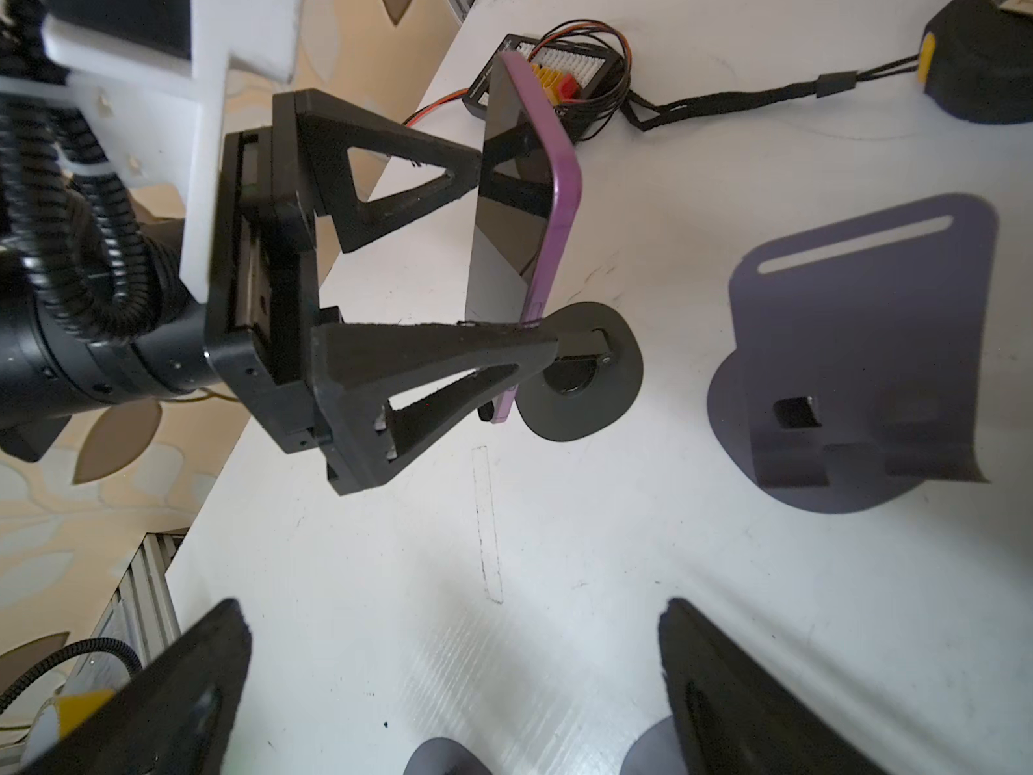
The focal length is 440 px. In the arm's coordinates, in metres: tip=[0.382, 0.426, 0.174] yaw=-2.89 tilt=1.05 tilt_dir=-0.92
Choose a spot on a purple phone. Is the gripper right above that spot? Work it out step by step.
Purple phone: pixel (518, 126)
Going straight down, the gripper lands at: (636, 609)
Error right in the image ≈ 0.026 m, ignoring height (the point only appears left of the landing spot because of the viewpoint)
Error up in the image ≈ 0.131 m
Image right, in the arm's axes = (cos(yaw), sin(yaw)) = (cos(-2.89), sin(-2.89)) = (-0.969, -0.249)
Image up, in the arm's axes = (-sin(yaw), cos(yaw)) = (0.249, -0.969)
Move = error right * image right + error up * image up = 0.026 * (-0.969, -0.249) + 0.131 * (0.249, -0.969) = (0.007, -0.133) m
New position = tip + move = (0.382, 0.426) + (0.007, -0.133) = (0.389, 0.293) m
Distance to move = sqrt(0.007^2 + (-0.133)^2) = 0.133 m
Lined up (within 0.02 m)? 0.133 >= 0.02, so no
